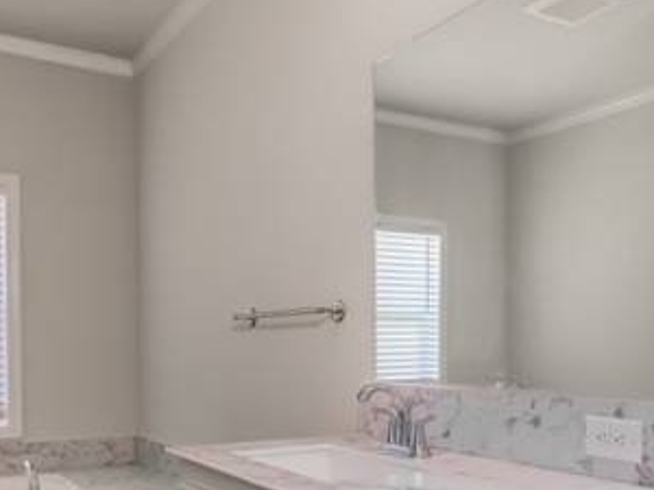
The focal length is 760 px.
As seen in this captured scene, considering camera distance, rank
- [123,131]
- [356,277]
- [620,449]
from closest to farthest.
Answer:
[620,449], [356,277], [123,131]

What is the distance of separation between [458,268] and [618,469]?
73 centimetres

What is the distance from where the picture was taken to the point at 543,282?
1796 mm

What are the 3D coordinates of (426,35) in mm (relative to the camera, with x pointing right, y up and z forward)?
(273, 548, 2160)

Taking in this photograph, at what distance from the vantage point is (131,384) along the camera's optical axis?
4.28 meters

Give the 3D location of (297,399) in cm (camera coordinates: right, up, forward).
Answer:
(-10, -56, 268)

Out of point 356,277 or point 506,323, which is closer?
point 506,323

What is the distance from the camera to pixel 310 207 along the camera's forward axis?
8.80 ft

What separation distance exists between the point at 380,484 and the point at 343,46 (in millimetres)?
1514

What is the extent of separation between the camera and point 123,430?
4205 millimetres

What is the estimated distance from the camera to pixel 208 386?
3.38 meters

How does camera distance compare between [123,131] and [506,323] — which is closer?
[506,323]

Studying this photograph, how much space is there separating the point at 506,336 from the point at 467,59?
72 centimetres

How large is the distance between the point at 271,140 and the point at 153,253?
4.67 feet

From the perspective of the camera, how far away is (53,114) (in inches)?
168

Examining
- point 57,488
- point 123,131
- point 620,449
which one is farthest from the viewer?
point 123,131

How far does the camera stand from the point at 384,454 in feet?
6.55

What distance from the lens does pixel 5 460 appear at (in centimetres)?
386

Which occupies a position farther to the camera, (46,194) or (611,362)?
(46,194)

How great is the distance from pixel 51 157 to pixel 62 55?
542mm

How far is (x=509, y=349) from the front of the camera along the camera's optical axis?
1.86 m

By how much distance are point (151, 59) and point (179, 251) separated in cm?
111

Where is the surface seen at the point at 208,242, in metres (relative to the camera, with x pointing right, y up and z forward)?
(-0.52, -0.01, 3.47)
